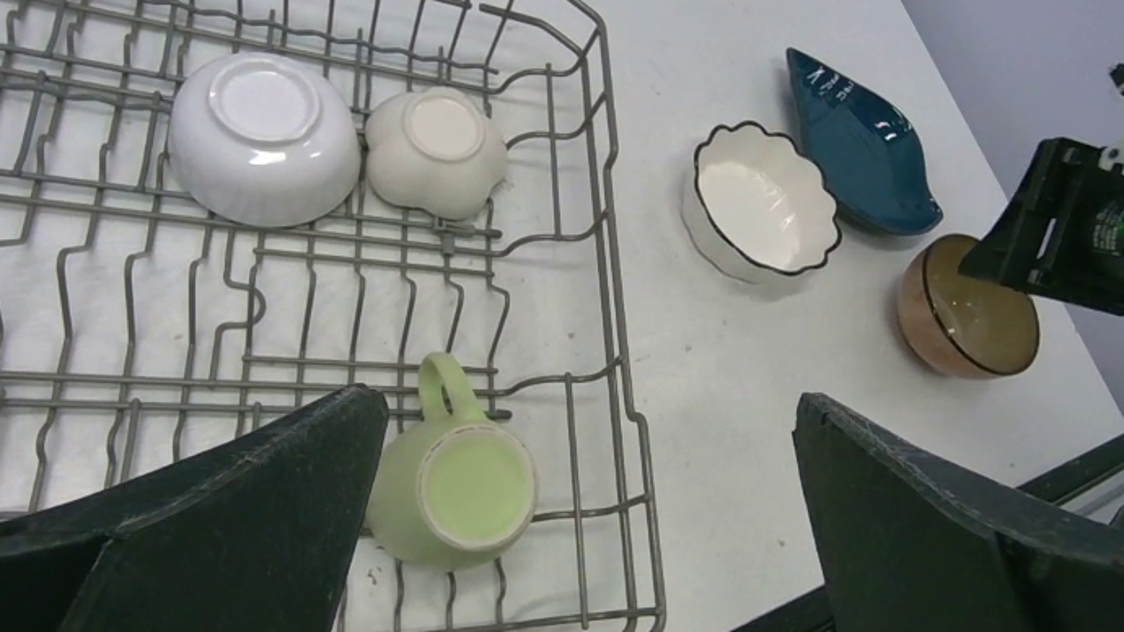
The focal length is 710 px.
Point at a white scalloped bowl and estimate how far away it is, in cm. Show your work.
Pixel: (755, 199)
Edges: (719, 128), (789, 277)
Size in the image = √((789 − 719)² + (277 − 128)²) = 165 px
Real size ≈ 13.6 cm
Depth = focal length × real size ÷ size in the image = 710 × 13.6 ÷ 165 = 58.5 cm
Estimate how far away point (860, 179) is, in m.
0.666
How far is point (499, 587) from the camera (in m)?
0.417
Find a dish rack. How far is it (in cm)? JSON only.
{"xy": [140, 324], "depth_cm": 39.0}
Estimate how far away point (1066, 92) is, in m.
0.752
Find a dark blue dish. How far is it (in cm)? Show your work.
Pixel: (860, 142)
Edges: (805, 54), (916, 233)
Size in the image = √((916 − 805)² + (233 − 54)²) = 211 px
Real size ≈ 20.2 cm
Depth = focal length × real size ÷ size in the image = 710 × 20.2 ÷ 211 = 68.0 cm
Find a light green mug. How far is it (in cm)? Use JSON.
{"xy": [453, 497], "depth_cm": 31.7}
